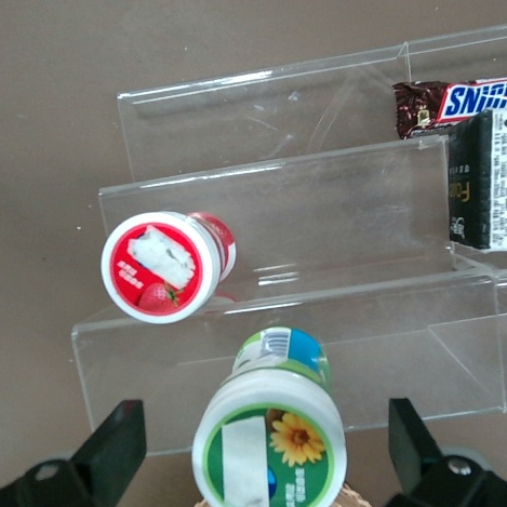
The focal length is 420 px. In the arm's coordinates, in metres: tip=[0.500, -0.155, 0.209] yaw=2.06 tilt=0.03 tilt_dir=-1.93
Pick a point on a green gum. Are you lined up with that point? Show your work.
Green gum: pixel (270, 454)
Where the gripper would land: (268, 403)
Gap right in the image ≈ 0.001 m
Gap up in the image ≈ -0.012 m
Image right, in the arm's axes = (cos(yaw), sin(yaw)) = (cos(2.06), sin(2.06)) = (-0.470, 0.883)
Image up, in the arm's axes = (-sin(yaw), cos(yaw)) = (-0.883, -0.470)
Move = gap right × image right + gap up × image up = 0.001 × (-0.470, 0.883) + (-0.012) × (-0.883, -0.470) = (0.010, 0.007) m
New position = tip + move = (0.500, -0.155) + (0.010, 0.007) = (0.510, -0.148) m
Distance to move = √(0.010² + 0.007²) = 0.012 m
Lined up (within 0.02 m)? 0.012 < 0.02, so yes
